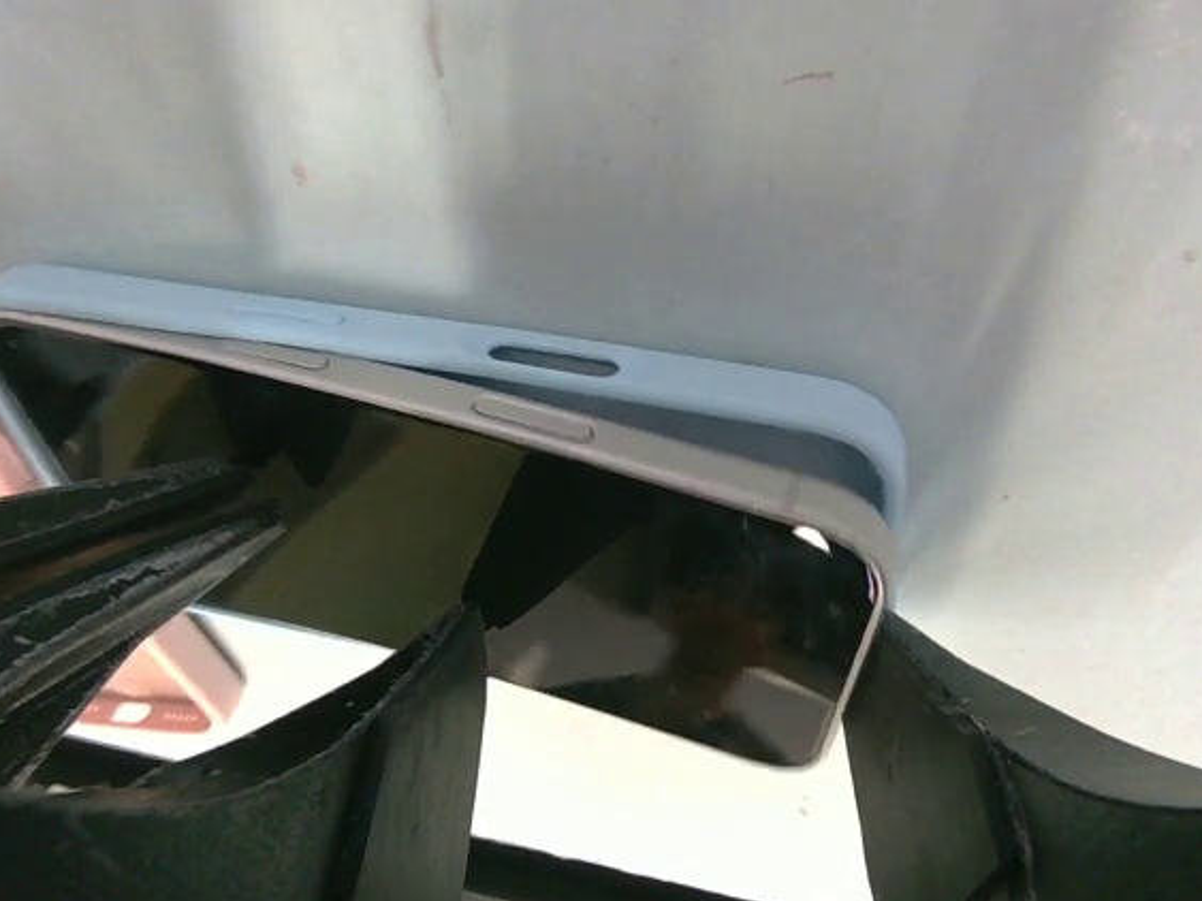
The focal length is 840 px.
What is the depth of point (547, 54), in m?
0.097
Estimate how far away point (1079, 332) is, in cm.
11.0
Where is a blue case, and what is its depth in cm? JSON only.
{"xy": [797, 421], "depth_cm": 11.7}
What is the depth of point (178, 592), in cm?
12.2
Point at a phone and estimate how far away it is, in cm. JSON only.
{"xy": [682, 588], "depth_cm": 13.0}
